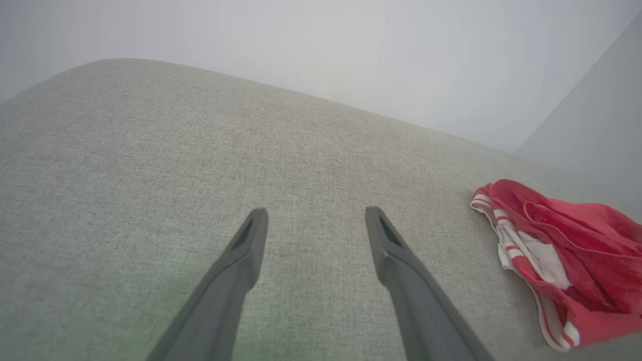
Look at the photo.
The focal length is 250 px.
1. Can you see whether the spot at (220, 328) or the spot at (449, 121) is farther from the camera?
the spot at (449, 121)
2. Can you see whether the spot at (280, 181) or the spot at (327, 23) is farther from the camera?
the spot at (327, 23)
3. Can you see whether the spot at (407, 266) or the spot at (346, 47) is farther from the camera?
the spot at (346, 47)
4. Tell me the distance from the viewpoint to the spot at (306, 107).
308 millimeters
